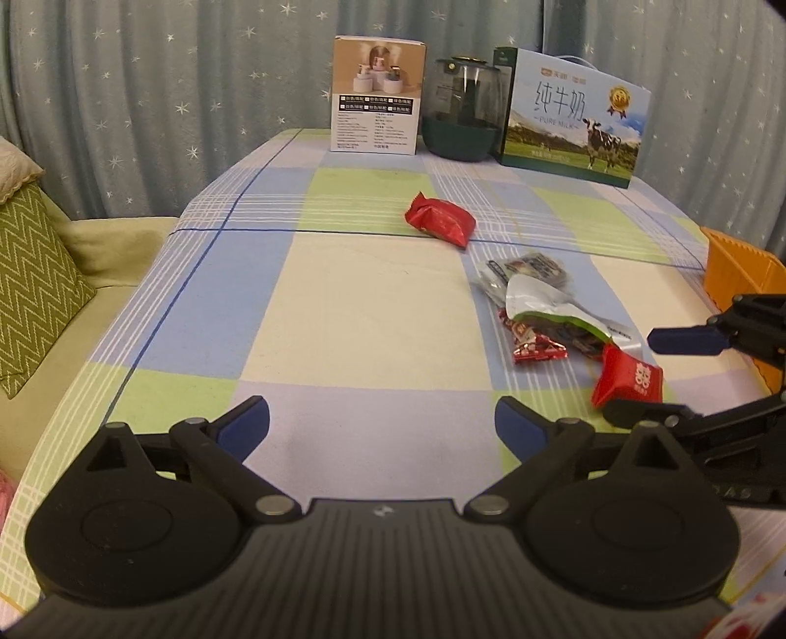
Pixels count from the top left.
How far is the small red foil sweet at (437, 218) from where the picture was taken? Close to 0.320 m.
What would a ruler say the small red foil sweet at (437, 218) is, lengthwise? My estimate is 0.062 m.
